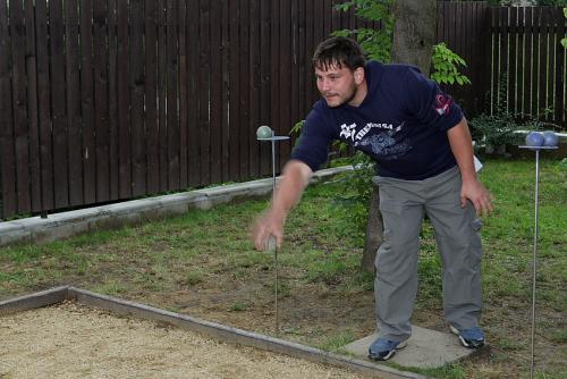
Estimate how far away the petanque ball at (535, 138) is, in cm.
653.2
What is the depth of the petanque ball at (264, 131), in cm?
785.5
